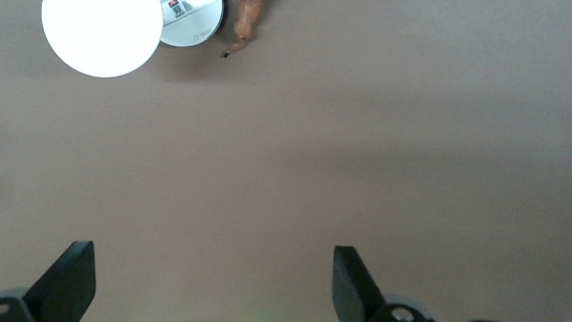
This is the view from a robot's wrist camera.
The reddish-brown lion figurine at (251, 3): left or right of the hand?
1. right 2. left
1.
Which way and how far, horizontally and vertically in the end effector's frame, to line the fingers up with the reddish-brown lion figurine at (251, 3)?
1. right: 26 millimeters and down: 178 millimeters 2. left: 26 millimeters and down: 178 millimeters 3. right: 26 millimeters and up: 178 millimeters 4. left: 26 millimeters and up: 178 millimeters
3.
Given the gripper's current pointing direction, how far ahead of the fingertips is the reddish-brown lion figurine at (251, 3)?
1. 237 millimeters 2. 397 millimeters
2.
